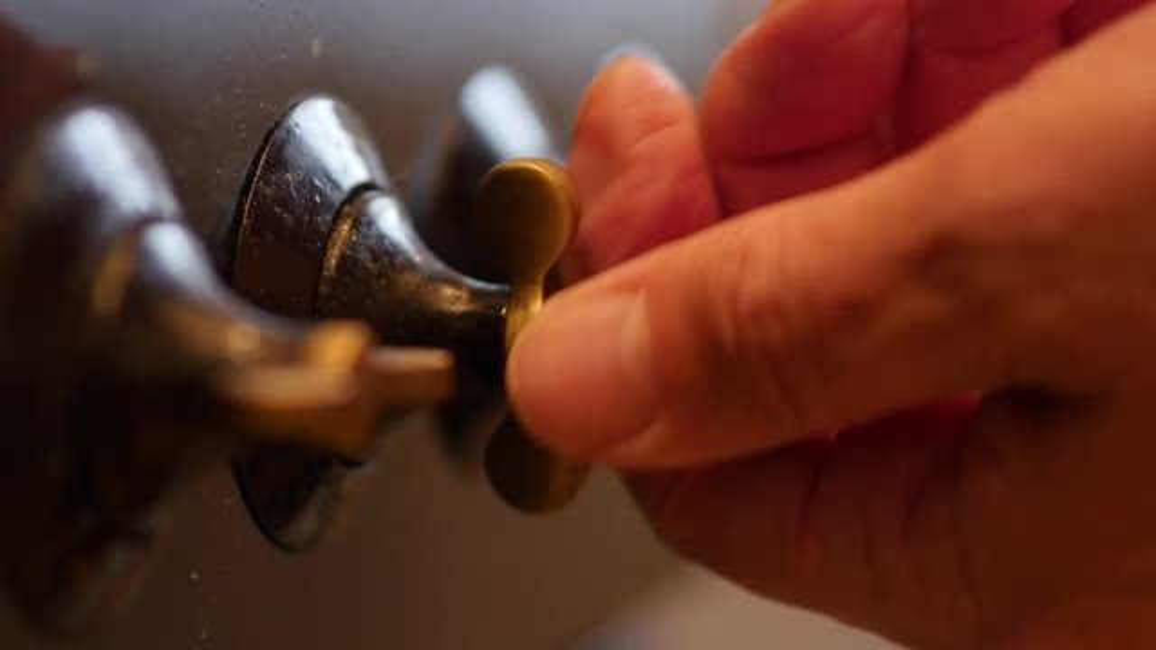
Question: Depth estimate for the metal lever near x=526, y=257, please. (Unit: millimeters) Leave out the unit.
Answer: 262

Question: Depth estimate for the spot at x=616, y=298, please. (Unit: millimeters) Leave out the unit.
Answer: 244

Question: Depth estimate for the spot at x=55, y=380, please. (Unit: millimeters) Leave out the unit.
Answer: 193

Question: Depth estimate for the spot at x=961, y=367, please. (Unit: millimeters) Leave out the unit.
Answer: 234

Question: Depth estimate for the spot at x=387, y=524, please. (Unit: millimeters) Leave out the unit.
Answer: 287

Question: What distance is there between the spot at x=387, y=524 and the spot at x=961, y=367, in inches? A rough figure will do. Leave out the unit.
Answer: 3

